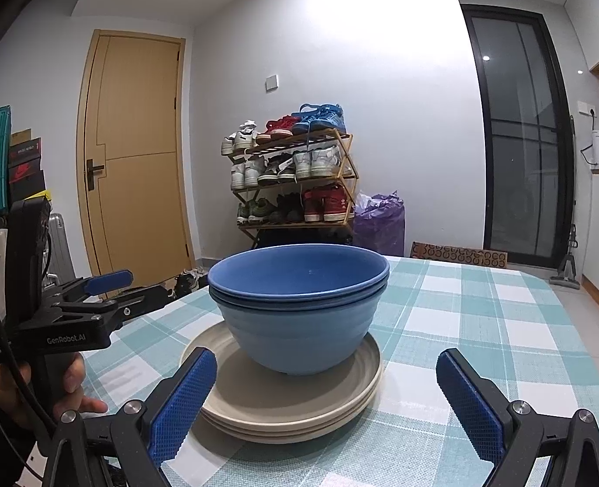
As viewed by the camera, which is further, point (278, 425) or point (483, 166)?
point (483, 166)

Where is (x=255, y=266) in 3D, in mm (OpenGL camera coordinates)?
(-50, -26, -304)

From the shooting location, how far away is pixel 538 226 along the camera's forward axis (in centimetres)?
132.5

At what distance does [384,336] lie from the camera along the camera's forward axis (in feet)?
1.03

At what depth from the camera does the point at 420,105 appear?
108.4cm

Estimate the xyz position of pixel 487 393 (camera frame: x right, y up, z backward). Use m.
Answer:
(0.061, -0.047, -0.061)

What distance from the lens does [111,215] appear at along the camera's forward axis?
62.71 inches

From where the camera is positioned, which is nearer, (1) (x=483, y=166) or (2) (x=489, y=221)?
(1) (x=483, y=166)

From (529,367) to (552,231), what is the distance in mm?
1869

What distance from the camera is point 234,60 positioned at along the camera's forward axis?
5.389 feet

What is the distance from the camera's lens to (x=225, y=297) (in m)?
0.19

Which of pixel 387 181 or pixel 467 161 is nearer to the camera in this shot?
pixel 467 161

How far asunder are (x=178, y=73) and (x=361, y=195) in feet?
6.65

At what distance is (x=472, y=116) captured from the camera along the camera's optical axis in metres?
0.95

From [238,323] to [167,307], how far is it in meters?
0.34

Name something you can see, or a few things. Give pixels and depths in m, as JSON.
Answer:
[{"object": "table", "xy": [480, 323], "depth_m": 0.302}]

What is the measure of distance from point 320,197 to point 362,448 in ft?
3.66

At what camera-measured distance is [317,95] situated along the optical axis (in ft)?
4.49
